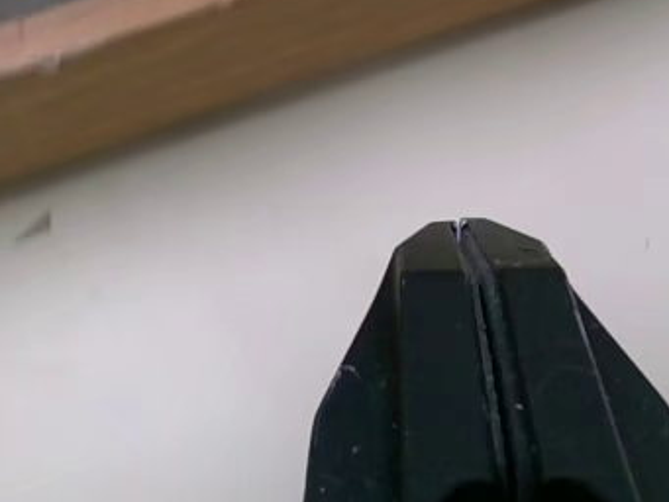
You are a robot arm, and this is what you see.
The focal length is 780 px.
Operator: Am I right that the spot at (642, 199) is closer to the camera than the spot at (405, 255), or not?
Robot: no
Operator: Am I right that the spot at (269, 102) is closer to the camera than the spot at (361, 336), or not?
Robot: no
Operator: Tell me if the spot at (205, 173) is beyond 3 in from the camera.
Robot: yes
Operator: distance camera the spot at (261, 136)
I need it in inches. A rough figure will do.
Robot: The depth of the spot at (261, 136) is 5 in.
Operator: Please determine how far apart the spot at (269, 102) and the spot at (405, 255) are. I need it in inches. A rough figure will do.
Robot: The spot at (269, 102) and the spot at (405, 255) are 2 in apart.
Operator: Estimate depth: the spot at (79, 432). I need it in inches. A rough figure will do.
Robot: The depth of the spot at (79, 432) is 4 in.
